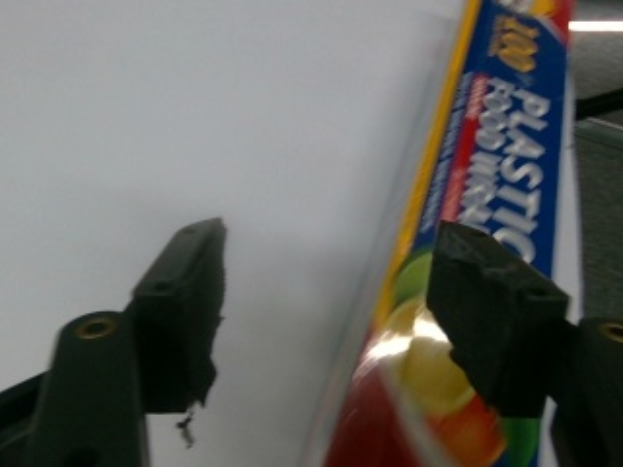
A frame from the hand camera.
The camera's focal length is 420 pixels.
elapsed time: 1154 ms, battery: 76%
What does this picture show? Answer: A black two-fingered gripper is held open over a white surface, with a colorful box of plastic food wrap under its right finger.
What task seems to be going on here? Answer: Possibly picking up a plastic wrap box
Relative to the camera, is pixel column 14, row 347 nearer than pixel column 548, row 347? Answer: No.
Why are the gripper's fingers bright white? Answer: The gripper's fingers are actually black, not white.
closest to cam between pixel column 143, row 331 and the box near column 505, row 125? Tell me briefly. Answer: Closer: pixel column 143, row 331
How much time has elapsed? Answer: The elapsed time is 1154 ms.
